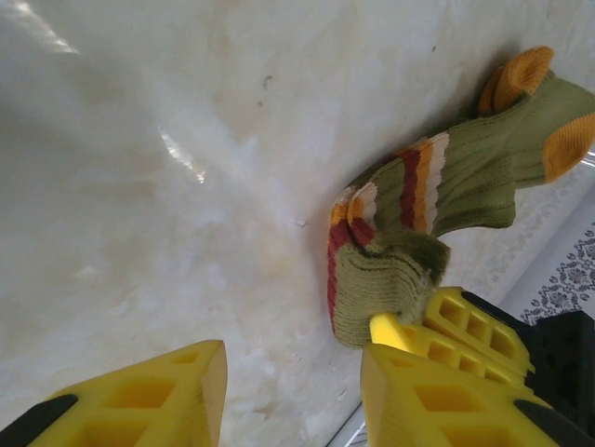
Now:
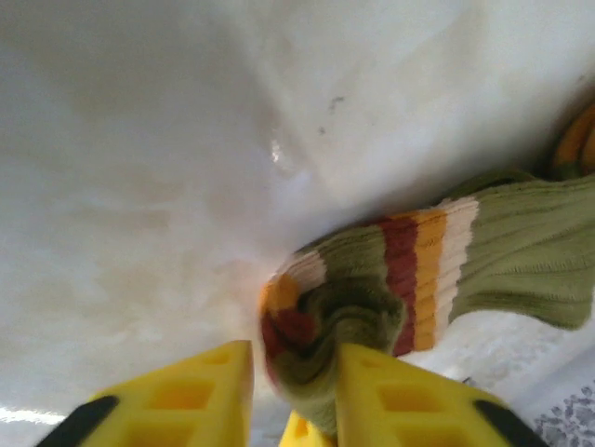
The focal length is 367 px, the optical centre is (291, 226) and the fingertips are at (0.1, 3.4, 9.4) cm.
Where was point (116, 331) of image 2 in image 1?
[120, 301]
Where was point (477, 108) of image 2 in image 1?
[367, 75]
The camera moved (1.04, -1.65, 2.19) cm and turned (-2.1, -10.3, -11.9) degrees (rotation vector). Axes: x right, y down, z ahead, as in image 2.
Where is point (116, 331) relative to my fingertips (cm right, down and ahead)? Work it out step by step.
In image 1: (120, 301)
Lens distortion: small
With the camera's turn undone = (120, 301) rotated by (2.1, 10.3, 11.9) degrees = (186, 255)
Shift in y = 255 − 331 = -76 px
Pixels from centre = 255 − 226 = 29 px
Depth = (focal length × move down − pixels from centre × move ahead) ÷ shift = (367 × (-1.65) − 29 × 2.19) ÷ (-76) = (-605.55 − 63.51) ÷ (-76) = -669.06 ÷ (-76) = 8.8 cm
Right of the camera = (x − centre x) × depth ÷ focal length = (116 − 291) × 8.8 ÷ 367 = -4.2 cm
Down from the camera = (y − centre y) × depth ÷ focal length = (331 − 226) × 8.8 ÷ 367 = 2.5 cm
Offset = (right, down, depth) − fingertips = (-4.2, 2.5, 8.8) − (0.1, 3.4, 9.4) = (-4.3, -0.9, -0.6) cm
Is that point where the fingertips would close? maybe
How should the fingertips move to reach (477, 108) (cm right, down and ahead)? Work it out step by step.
In image 1: (367, 75)
Lens distortion: small
With the camera's turn undone = (367, 75) rotated by (2.1, 10.3, 11.9) degrees = (475, 76)
Shift in y = 76 − 108 = -32 px
Pixels from centre = 76 − 226 = -150 px
Depth = (focal length × move down − pixels from centre × move ahead) ÷ shift = (367 × (-1.65) − (-150) × 2.19) ÷ (-32) = (-605.55 − (-328.5)) ÷ (-32) = -277.05 ÷ (-32) = 8.7 cm
Right of the camera = (x − centre x) × depth ÷ focal length = (477 − 291) × 8.7 ÷ 367 = 4.4 cm
Down from the camera = (y − centre y) × depth ÷ focal length = (108 − 226) × 8.7 ÷ 367 = -2.8 cm
Offset = (right, down, depth) − fingertips = (4.4, -2.8, 8.7) − (0.1, 3.4, 9.4) = (4.3, -6.2, -0.7) cm
Is that point where the fingertips would close? no
